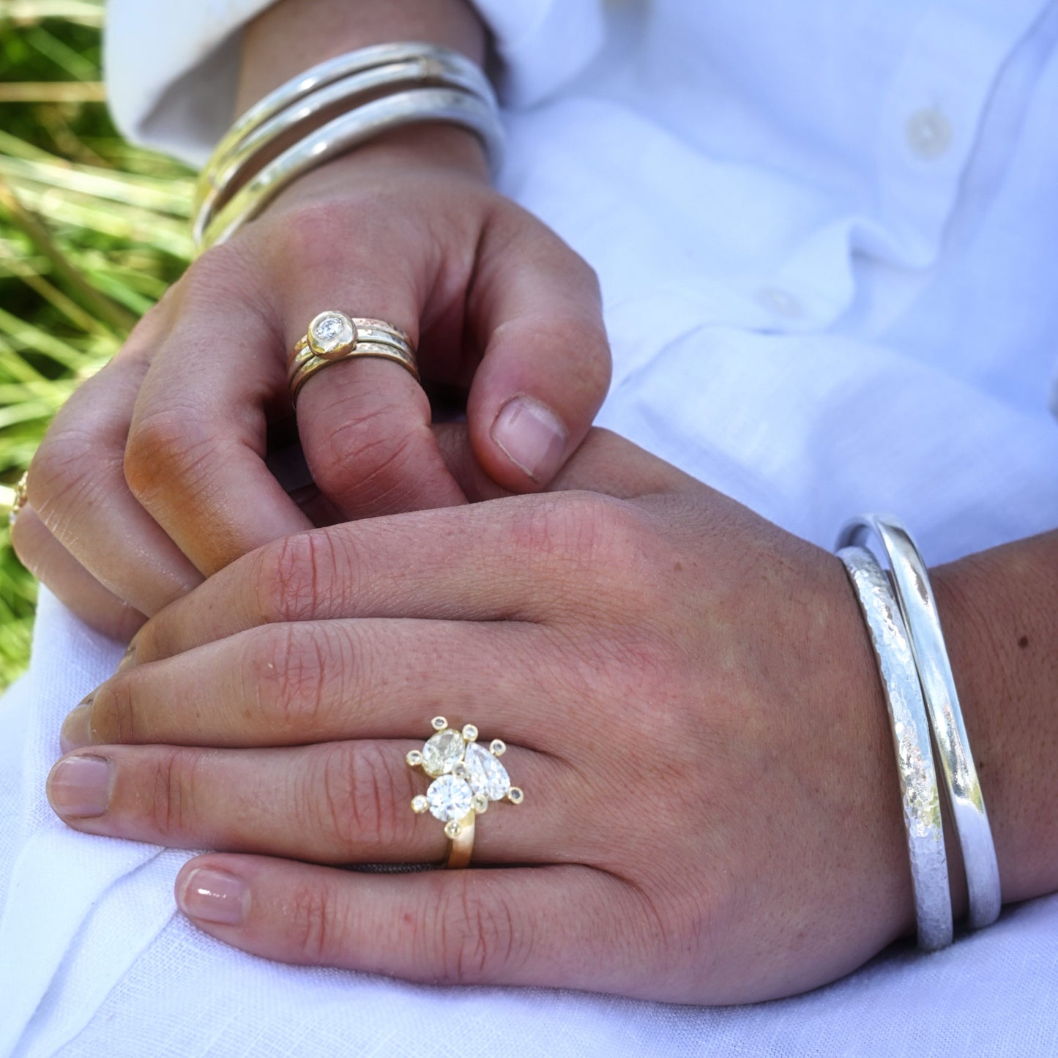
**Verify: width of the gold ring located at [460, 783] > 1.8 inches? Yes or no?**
no

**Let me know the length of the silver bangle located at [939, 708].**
2.6 inches or so.

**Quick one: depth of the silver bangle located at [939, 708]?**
I'd say 10.5 inches.

